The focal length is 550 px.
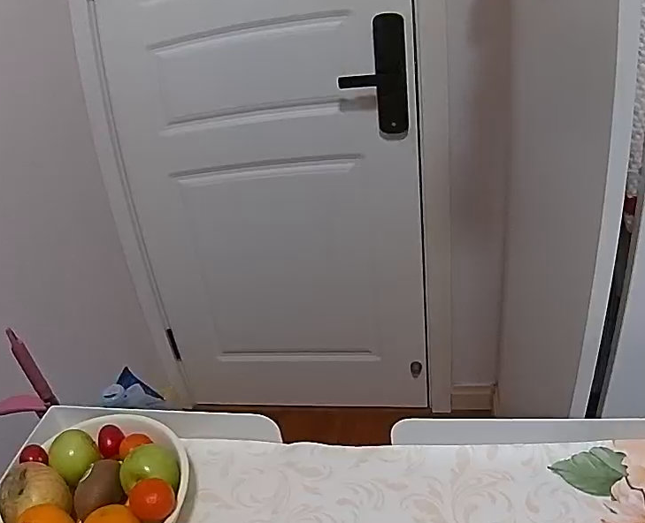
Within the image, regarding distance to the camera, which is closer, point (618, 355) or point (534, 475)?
point (534, 475)

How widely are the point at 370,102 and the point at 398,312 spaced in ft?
1.802

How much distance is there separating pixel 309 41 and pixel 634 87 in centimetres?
89.7

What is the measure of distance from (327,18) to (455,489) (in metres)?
1.005

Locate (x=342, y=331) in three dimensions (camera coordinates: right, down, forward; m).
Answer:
(0.055, 0.190, 1.463)

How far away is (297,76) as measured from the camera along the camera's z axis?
1170 mm

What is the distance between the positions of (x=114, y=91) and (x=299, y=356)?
0.891 metres

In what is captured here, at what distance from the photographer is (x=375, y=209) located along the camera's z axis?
1279 mm

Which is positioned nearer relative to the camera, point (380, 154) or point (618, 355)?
point (618, 355)

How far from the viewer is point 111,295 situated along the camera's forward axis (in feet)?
4.539

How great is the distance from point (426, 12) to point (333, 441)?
3.718ft

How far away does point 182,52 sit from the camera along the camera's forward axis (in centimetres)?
119.0

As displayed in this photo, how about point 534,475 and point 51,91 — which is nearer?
point 534,475

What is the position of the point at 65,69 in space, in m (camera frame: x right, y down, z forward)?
(-0.636, -0.498, 1.177)

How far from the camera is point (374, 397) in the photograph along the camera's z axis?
5.074 ft

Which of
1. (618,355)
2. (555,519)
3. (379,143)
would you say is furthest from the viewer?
(379,143)

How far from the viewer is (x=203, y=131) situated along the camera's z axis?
1.273 m

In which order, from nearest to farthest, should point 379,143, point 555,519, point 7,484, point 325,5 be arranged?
point 555,519 < point 7,484 < point 325,5 < point 379,143

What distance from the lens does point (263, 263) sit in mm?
1409

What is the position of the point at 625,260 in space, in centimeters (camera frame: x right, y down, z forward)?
(26.2, -1.1, 42.4)

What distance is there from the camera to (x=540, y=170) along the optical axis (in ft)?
2.309

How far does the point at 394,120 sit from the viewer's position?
45.65 inches

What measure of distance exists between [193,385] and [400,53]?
114.9 centimetres
